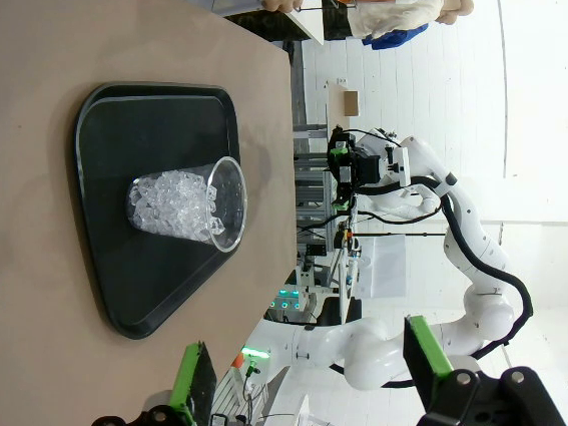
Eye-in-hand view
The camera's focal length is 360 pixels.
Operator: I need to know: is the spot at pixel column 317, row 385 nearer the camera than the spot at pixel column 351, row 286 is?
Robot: no
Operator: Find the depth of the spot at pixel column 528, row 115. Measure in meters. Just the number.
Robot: 2.98
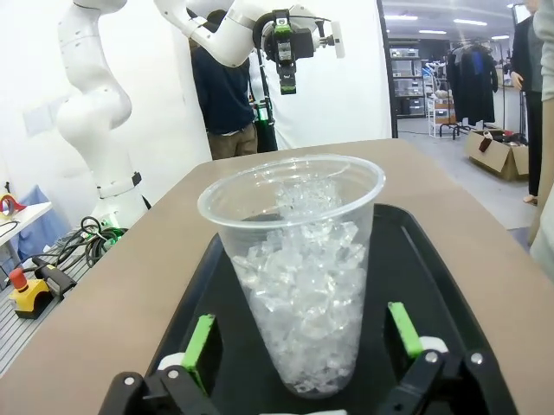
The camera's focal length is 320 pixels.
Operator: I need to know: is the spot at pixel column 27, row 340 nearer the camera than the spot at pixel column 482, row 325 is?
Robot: no
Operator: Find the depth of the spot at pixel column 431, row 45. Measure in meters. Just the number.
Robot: 4.32
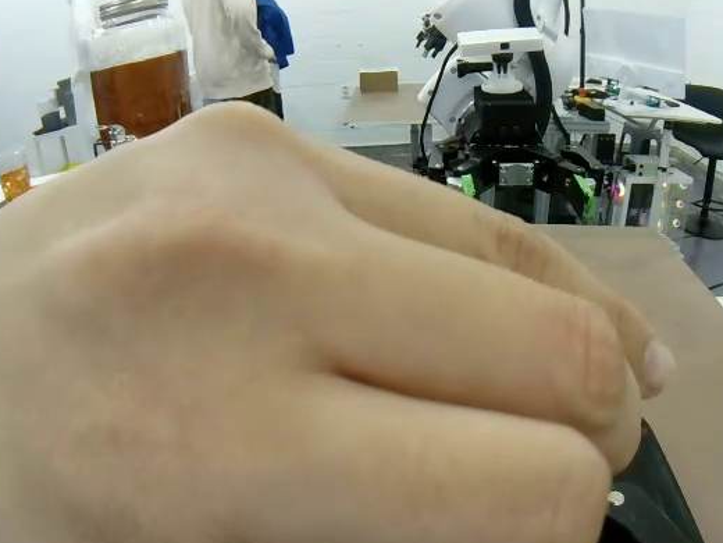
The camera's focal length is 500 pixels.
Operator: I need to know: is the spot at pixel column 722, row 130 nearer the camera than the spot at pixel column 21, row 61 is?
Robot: yes
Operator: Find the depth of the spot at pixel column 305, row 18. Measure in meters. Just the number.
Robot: 3.34
